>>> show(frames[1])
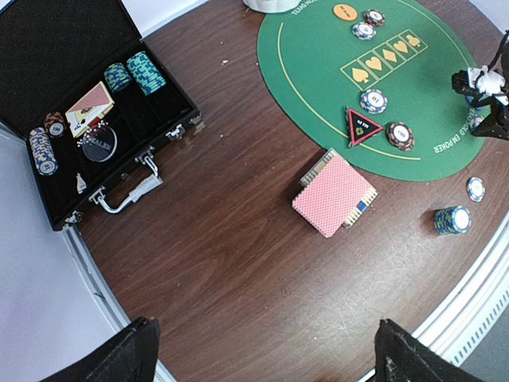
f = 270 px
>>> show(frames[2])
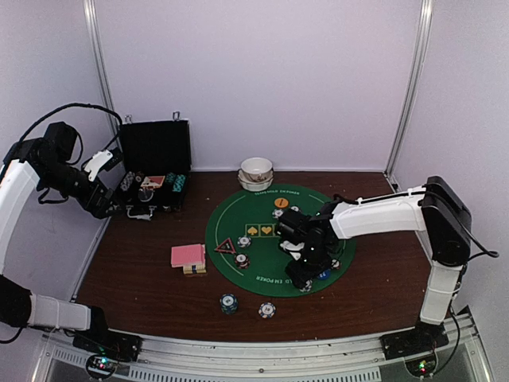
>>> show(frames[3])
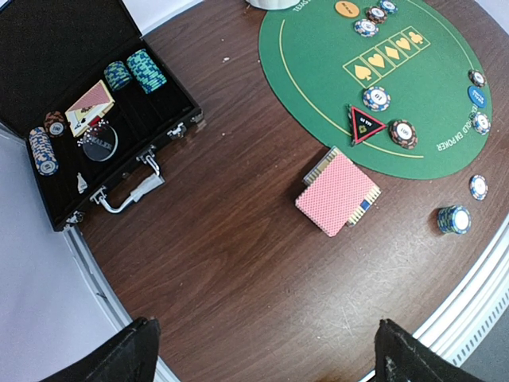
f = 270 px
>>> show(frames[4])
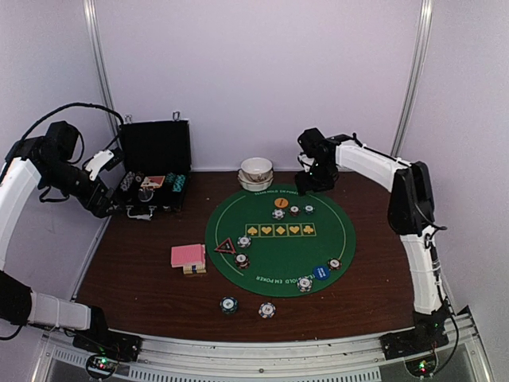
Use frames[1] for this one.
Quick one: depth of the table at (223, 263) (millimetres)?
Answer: 350 mm
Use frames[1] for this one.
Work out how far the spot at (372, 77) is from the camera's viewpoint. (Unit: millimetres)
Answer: 398 mm
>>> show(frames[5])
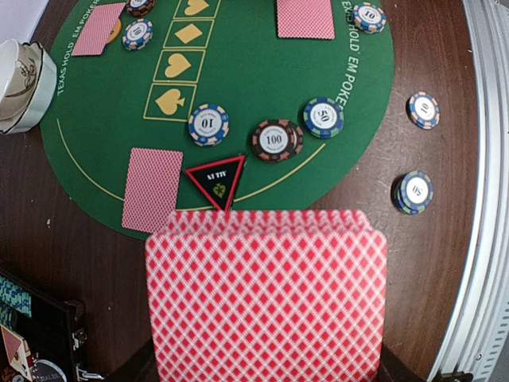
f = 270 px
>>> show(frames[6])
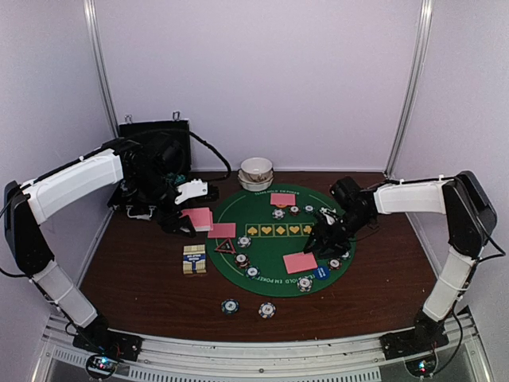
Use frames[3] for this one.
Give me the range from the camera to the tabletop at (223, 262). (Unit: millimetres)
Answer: 350 mm
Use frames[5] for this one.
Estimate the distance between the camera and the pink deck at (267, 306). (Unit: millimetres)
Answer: 62 mm
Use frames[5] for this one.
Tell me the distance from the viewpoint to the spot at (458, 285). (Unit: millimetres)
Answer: 248 mm
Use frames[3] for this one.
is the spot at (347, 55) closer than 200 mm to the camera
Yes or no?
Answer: no
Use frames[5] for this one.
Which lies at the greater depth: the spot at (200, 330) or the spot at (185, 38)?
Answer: the spot at (185, 38)
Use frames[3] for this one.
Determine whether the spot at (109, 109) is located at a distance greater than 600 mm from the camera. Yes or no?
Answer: no
